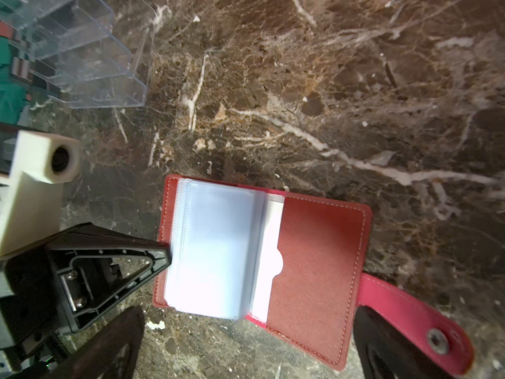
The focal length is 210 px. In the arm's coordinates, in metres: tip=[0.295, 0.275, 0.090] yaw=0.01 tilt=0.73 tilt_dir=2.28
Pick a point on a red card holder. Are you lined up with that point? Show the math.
Red card holder: at (316, 262)
Where the gripper would land if it went straight down: (294, 276)
Offset right in the picture ≈ 0.016 m
Offset up in the picture ≈ 0.011 m
Picture right, in the arm's axes = (cos(yaw), sin(yaw)) = (cos(0.01), sin(0.01)) = (1.000, 0.010)
Picture up, in the arm's axes = (-sin(yaw), cos(yaw)) = (-0.010, 1.000)
Move = offset right × picture right + offset up × picture up = 0.016 × (1.000, 0.010) + 0.011 × (-0.010, 1.000) = (0.016, 0.011) m
Target = tip + move = (0.295, 0.275) + (0.016, 0.011) = (0.311, 0.286) m
Length of the move = √(0.016² + 0.011²) = 0.019 m
Lined up (within 0.02 m)? 0.019 < 0.02, so yes
